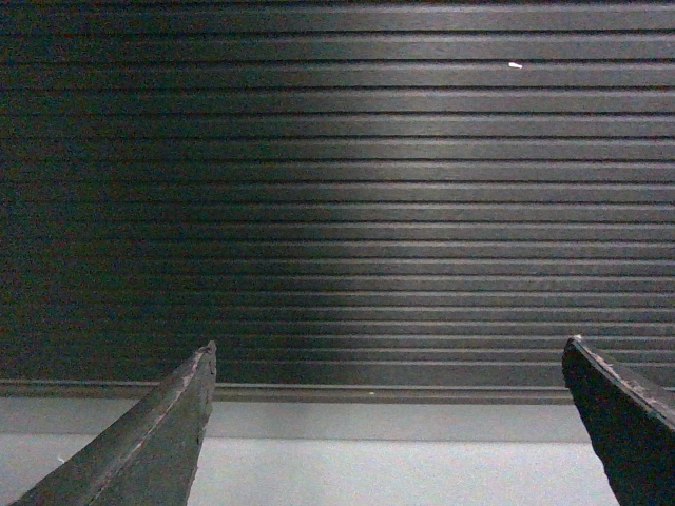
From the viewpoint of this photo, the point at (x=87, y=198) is 44 cm away.
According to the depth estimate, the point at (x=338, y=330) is 51 cm from the camera.
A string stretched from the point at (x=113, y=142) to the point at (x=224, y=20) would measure 16 cm.
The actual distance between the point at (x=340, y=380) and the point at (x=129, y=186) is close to 34 cm.
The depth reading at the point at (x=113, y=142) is 41 cm.
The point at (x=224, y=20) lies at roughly 36 cm from the camera.
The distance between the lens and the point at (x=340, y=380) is 55 cm.
